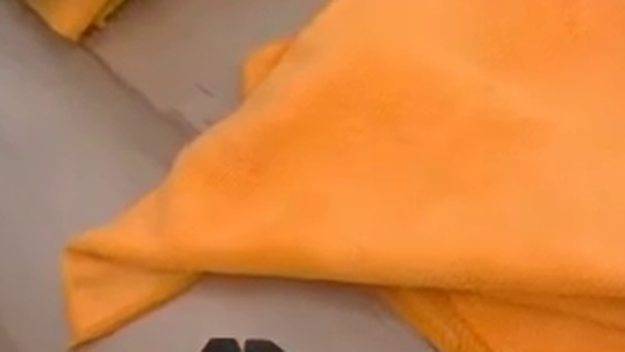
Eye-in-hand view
Tell me the distance from the viewpoint to the spot at pixel x=19, y=288. No need to be exact.
=> about 340 mm
Checking: how far is the spot at pixel x=556, y=346 from my camera right now? No need to be exact.
=> about 255 mm
Which of these is closer to the viewer: the spot at pixel x=591, y=128 or the spot at pixel x=21, y=93?
=> the spot at pixel x=591, y=128
What's the camera's distance to the spot at pixel x=311, y=68? No need to be exact.
=> about 313 mm
